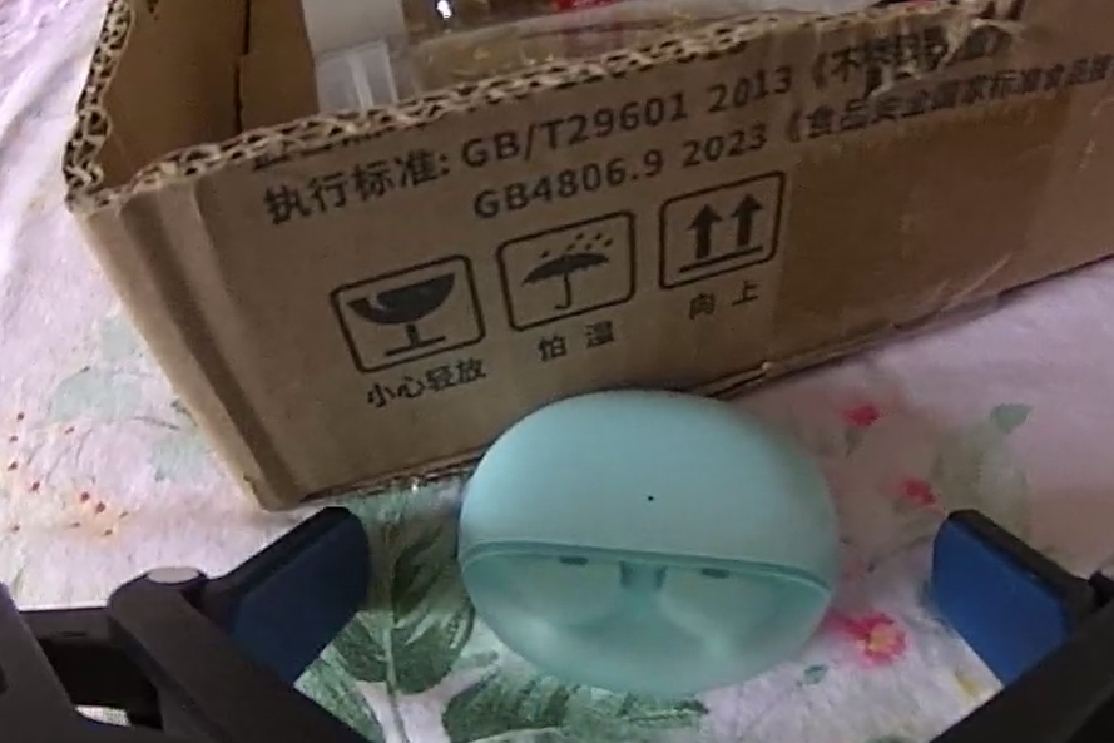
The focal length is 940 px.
Relative to the pale teal earbud case at (647, 540), where is the cardboard box at (729, 207) along the camera's left/right, up/down and forward/back axes? In centimeters, please.
Answer: right: 1.2; up: 4.8; forward: 1.1
Based on the photo, is the pale teal earbud case at (647, 540) too wide to grip with fingers that open to 3 centimetres? Answer yes or no.
Answer: yes
